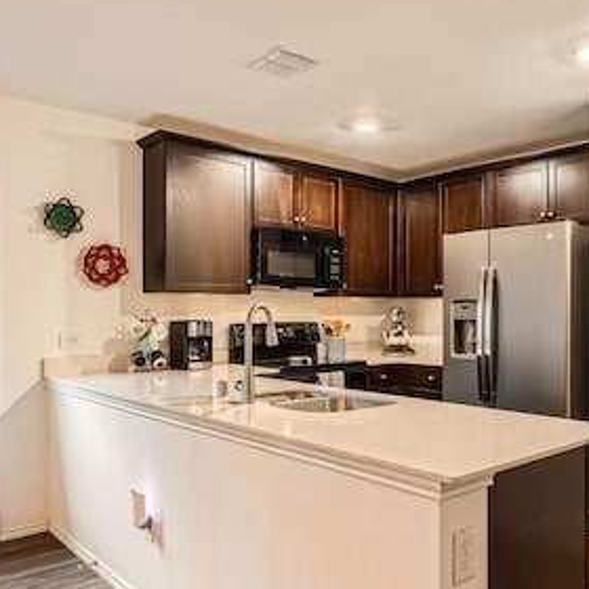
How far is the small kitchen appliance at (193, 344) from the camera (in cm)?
397.7
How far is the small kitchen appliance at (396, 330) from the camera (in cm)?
527.7
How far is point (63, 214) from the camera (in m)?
3.52
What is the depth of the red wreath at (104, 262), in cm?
370.1
